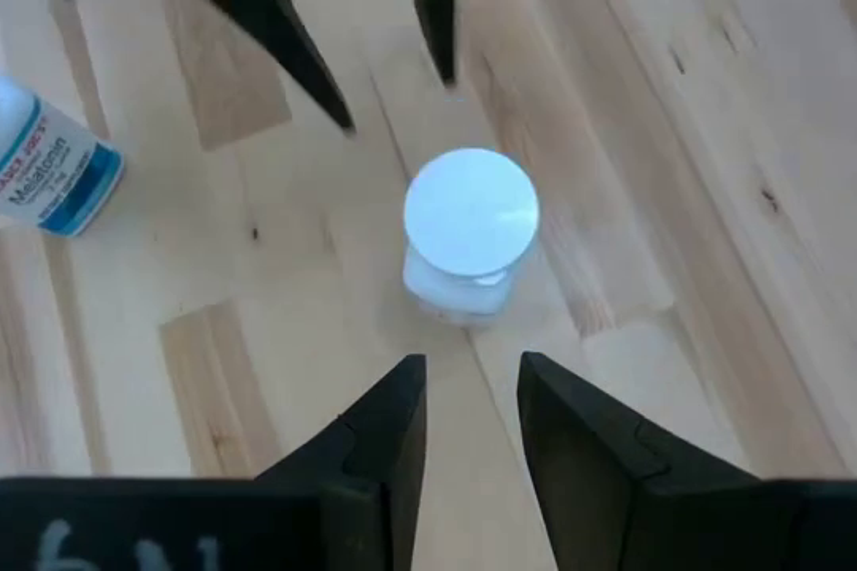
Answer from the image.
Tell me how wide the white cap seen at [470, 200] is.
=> The real width of the white cap seen at [470, 200] is roughly 3.8 cm.
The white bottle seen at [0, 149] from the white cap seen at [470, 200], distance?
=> Going straight from the white bottle seen at [0, 149] to the white cap seen at [470, 200] covers 17.8 cm.
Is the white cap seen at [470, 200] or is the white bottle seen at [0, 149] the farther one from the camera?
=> Between the white cap seen at [470, 200] and the white bottle seen at [0, 149], the more distant from the lens is the white bottle.
